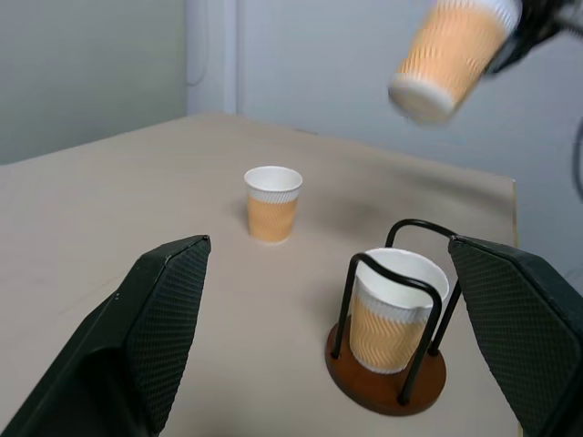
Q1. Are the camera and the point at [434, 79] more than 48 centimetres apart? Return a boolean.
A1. False

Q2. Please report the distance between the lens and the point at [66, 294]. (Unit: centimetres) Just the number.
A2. 37.1

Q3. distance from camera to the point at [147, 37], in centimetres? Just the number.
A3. 90.9

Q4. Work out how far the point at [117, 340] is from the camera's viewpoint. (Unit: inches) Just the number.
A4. 2.3

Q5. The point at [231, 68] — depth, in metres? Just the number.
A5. 1.023

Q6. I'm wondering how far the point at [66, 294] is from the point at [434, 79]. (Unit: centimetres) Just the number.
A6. 40.1

